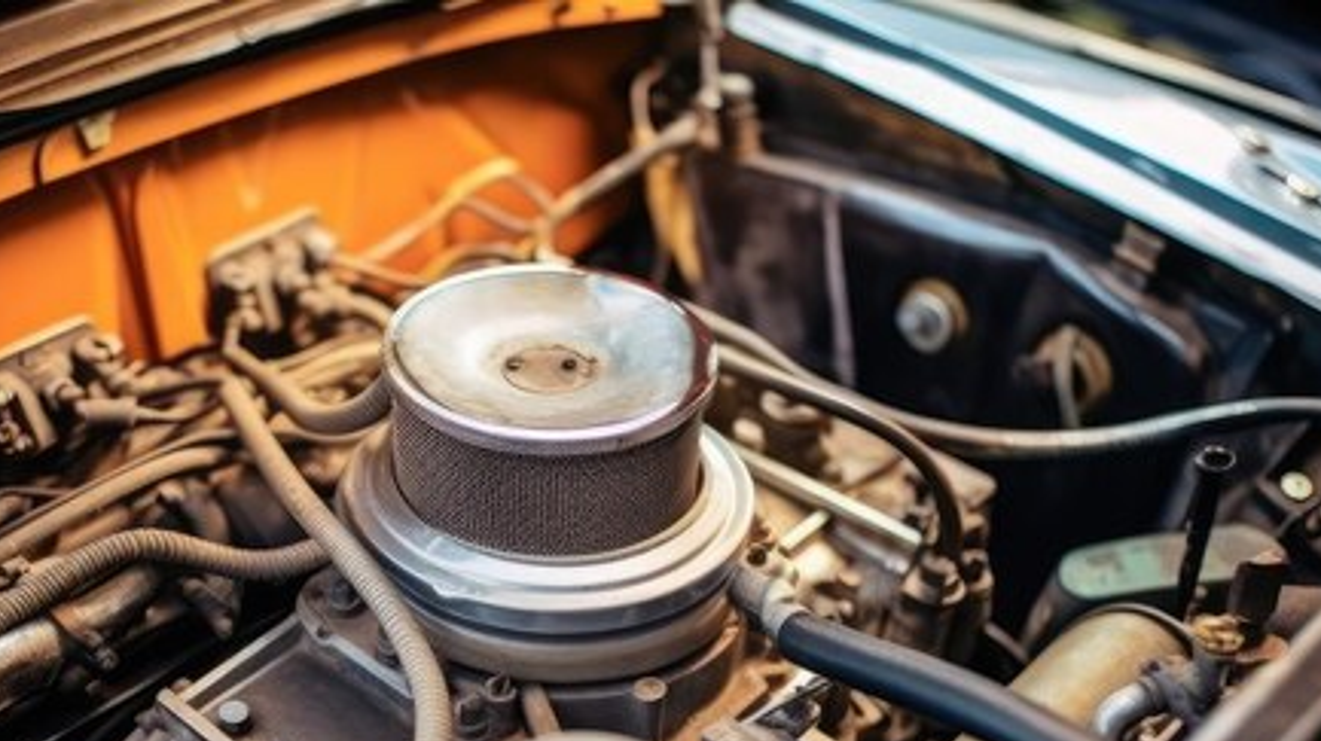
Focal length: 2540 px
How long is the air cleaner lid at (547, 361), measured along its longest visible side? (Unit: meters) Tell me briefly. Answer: 0.17 meters, roughly.
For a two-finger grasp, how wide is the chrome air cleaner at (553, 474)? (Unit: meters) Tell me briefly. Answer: Something like 0.22 meters.
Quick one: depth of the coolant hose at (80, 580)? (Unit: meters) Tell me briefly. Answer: Estimated at 1.37 meters.
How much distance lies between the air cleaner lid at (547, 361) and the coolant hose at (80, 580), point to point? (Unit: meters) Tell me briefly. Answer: Estimated: 0.28 meters.
